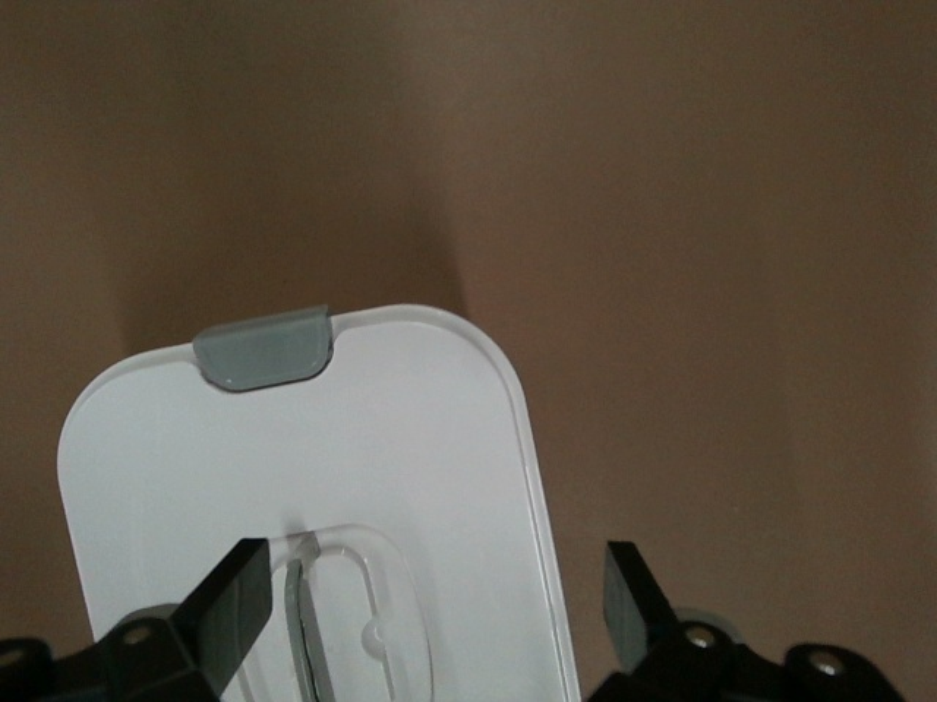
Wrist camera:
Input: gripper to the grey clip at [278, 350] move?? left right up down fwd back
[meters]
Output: 0.082 m to the left, 0.056 m up and 0.110 m forward to reach the grey clip at [278, 350].
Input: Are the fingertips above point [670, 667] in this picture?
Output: Yes.
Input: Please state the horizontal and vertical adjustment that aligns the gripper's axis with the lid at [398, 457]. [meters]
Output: Roughly 0.026 m to the left and 0.003 m up.
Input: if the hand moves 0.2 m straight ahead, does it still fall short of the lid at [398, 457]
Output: no
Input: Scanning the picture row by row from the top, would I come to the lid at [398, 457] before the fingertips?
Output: Yes.
